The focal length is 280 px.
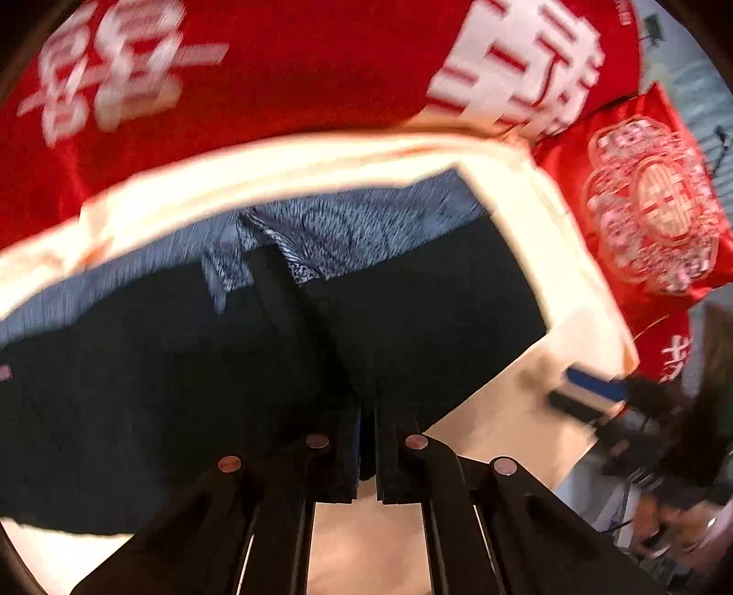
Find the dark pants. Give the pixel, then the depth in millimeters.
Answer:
(183, 389), 149 millimeters

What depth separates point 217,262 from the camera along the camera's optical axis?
0.18 meters

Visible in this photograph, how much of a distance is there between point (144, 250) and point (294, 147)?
0.15 m

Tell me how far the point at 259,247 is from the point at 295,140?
0.10 m

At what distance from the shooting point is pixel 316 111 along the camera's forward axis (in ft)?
0.58

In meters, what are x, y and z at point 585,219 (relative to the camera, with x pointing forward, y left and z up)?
(0.341, -0.350, 0.146)

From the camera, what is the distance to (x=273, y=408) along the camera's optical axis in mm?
162

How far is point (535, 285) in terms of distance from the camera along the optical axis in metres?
0.28

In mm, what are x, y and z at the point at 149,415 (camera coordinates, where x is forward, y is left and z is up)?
(134, 145, -70)

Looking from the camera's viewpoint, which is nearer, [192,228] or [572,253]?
[192,228]

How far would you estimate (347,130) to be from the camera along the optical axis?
0.21m

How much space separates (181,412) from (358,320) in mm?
139

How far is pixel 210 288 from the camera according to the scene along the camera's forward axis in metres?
0.17

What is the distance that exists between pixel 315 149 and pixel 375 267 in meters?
0.12

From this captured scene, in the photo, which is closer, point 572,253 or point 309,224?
point 309,224

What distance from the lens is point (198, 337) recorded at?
16.1cm

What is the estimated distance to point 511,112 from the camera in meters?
0.24

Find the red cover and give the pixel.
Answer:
[284, 69]

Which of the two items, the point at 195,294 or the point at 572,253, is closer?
the point at 195,294
